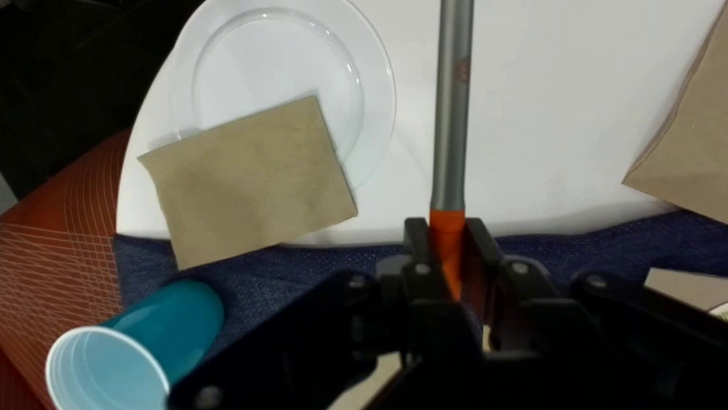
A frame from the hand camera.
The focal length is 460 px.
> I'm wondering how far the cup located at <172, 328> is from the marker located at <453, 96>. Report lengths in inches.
about 11.4 inches
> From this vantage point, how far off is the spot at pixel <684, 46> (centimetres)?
about 30.5 centimetres
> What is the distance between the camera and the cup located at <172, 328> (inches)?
about 13.6 inches
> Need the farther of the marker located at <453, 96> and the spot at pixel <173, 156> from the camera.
the spot at pixel <173, 156>
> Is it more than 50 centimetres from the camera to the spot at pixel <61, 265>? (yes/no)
yes
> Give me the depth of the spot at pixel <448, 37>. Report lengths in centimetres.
about 14.6 centimetres
